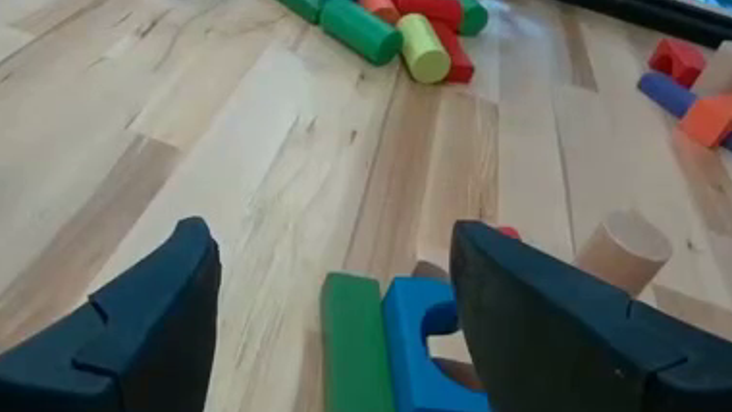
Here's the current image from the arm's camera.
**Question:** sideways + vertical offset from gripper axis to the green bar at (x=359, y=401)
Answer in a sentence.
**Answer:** To line the gripper up with the green bar at (x=359, y=401), it should move 0.8 inches right and 4.4 inches down.

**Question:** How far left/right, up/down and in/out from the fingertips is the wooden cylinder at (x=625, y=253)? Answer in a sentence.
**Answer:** To land the fingertips on the wooden cylinder at (x=625, y=253), translate the gripper 5.4 inches right, 3.0 inches down and 5.3 inches forward.

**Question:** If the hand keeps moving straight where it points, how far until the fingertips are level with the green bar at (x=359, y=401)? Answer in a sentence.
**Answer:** The approach depth from the fingertips to the green bar at (x=359, y=401) is about 3.4 inches.

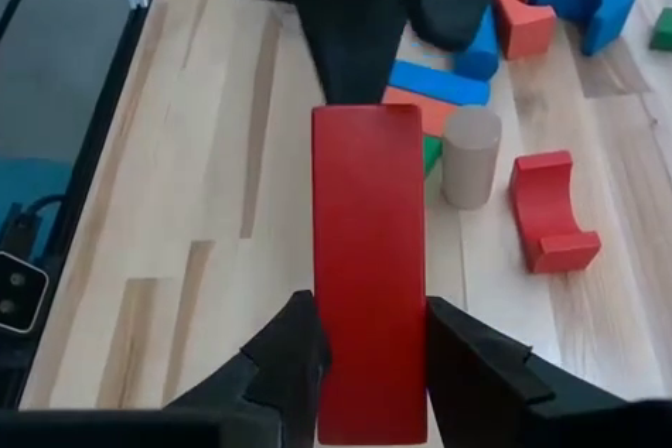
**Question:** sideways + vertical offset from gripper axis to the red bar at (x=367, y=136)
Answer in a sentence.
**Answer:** To line the gripper up with the red bar at (x=367, y=136), it should move 0.1 inches left and 1.6 inches up.

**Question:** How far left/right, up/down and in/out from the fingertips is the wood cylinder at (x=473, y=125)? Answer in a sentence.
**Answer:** To land the fingertips on the wood cylinder at (x=473, y=125), translate the gripper 2.5 inches right, 1.0 inches up and 5.8 inches forward.

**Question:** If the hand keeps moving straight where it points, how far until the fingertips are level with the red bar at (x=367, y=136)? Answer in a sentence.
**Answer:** The approach depth from the fingertips to the red bar at (x=367, y=136) is about 0.2 inches.

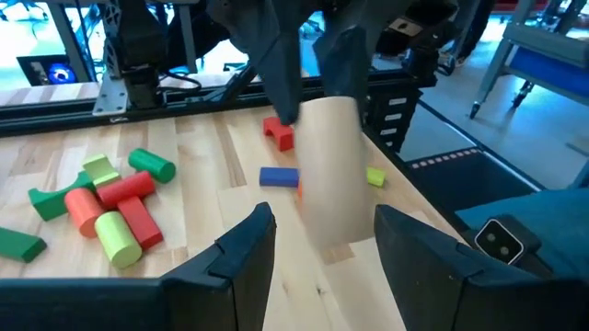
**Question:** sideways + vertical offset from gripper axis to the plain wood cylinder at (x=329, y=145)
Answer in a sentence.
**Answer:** To line the gripper up with the plain wood cylinder at (x=329, y=145), it should move 0.1 inches right and 0.9 inches up.

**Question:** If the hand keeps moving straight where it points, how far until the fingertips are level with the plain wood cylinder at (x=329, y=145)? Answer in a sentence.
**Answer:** The approach depth from the fingertips to the plain wood cylinder at (x=329, y=145) is about 0.9 inches.

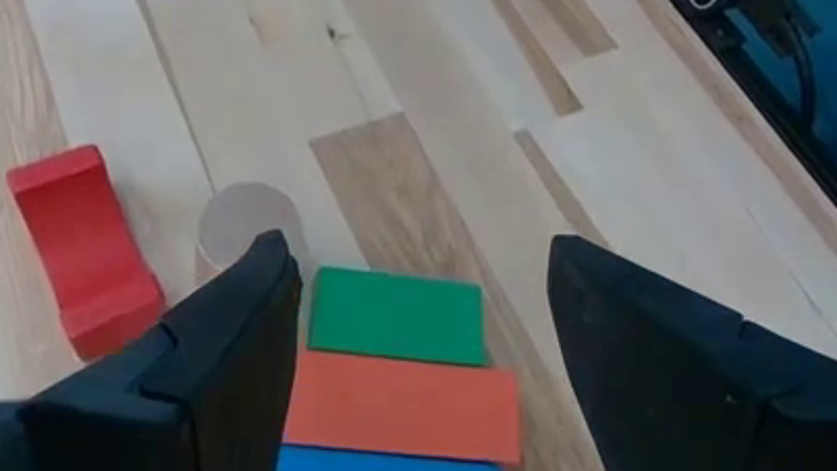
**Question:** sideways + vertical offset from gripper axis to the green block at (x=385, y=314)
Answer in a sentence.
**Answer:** To line the gripper up with the green block at (x=385, y=314), it should move 0.1 inches left and 3.0 inches down.

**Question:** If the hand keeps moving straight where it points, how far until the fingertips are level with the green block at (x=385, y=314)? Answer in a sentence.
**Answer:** The approach depth from the fingertips to the green block at (x=385, y=314) is about 4.1 inches.

